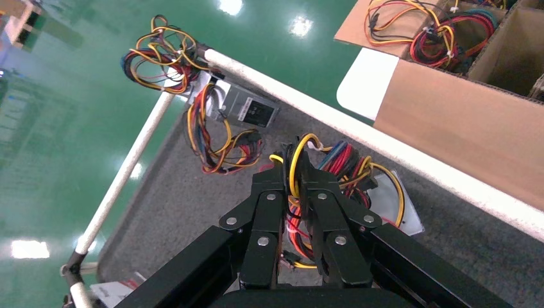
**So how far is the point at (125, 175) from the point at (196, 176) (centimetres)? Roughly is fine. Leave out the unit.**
19

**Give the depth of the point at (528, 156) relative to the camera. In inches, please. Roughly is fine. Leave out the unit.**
13

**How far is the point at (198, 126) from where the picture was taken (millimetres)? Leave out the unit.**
455

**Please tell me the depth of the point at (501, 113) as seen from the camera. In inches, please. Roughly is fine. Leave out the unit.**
13

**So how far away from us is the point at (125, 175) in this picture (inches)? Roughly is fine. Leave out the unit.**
28

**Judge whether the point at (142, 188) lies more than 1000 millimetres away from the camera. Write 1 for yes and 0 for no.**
0

